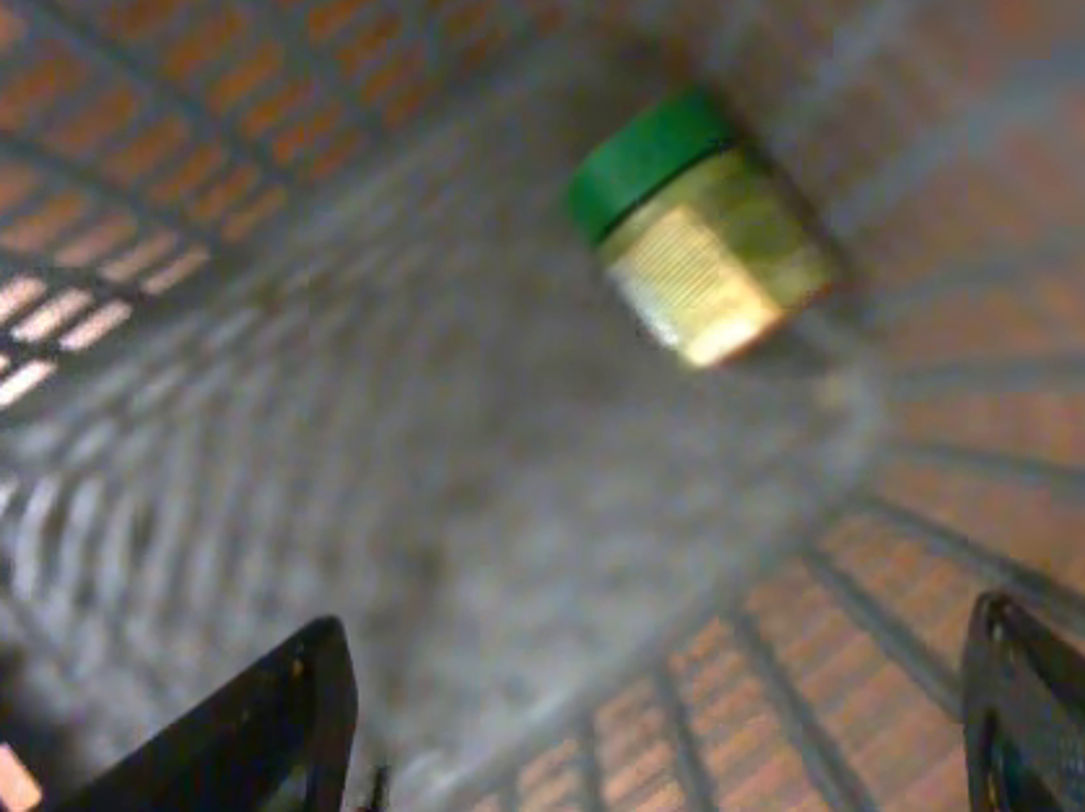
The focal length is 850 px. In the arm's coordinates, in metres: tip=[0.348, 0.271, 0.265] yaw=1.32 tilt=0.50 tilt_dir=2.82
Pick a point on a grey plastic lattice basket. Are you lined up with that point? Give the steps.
Grey plastic lattice basket: at (206, 118)
Where the gripper would land: (610, 469)
Gap right in the picture ≈ -0.125 m
Gap up in the picture ≈ 0.113 m
Picture right, in the arm's axes = (cos(yaw), sin(yaw)) = (cos(1.32), sin(1.32)) = (0.248, 0.969)
Picture up, in the arm's axes = (-sin(yaw), cos(yaw)) = (-0.969, 0.248)
Move = gap right × picture right + gap up × picture up = -0.125 × (0.248, 0.969) + 0.113 × (-0.969, 0.248) = (-0.140, -0.093) m
New position = tip + move = (0.348, 0.271) + (-0.140, -0.093) = (0.208, 0.178) m
Length of the move = √((-0.140)² + (-0.093)²) = 0.168 m
Lined up (within 0.02 m)? 0.168 ≥ 0.02, so no
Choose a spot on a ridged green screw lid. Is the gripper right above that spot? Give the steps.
Ridged green screw lid: at (678, 128)
Where the gripper would land: (610, 469)
Gap right in the picture ≈ 0.021 m
Gap up in the picture ≈ 0.119 m
Picture right, in the arm's axes = (cos(yaw), sin(yaw)) = (cos(1.32), sin(1.32)) = (0.248, 0.969)
Picture up, in the arm's axes = (-sin(yaw), cos(yaw)) = (-0.969, 0.248)
Move = gap right × picture right + gap up × picture up = 0.021 × (0.248, 0.969) + 0.119 × (-0.969, 0.248) = (-0.110, 0.050) m
New position = tip + move = (0.348, 0.271) + (-0.110, 0.050) = (0.238, 0.321) m
Length of the move = √((-0.110)² + 0.050²) = 0.121 m
Lined up (within 0.02 m)? 0.121 ≥ 0.02, so no
